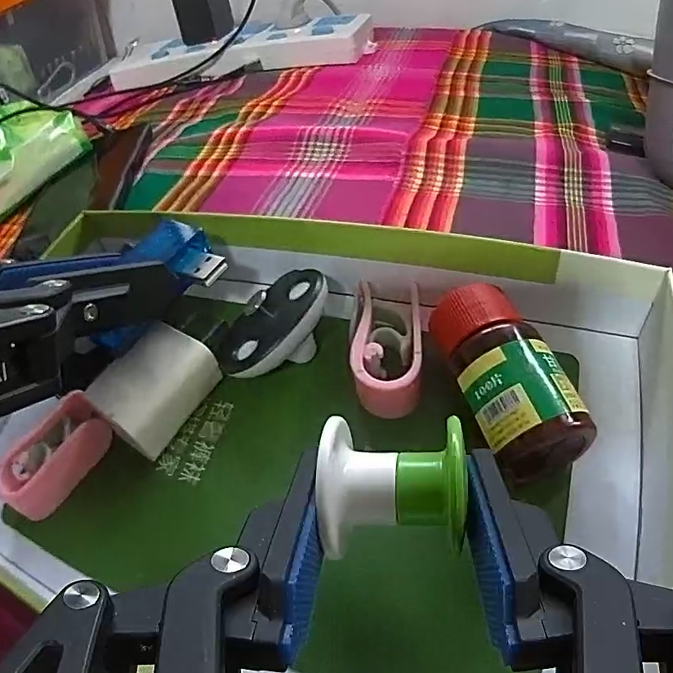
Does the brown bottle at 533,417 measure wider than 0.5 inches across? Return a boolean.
True
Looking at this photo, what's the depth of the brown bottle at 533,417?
Approx. 0.116 meters.
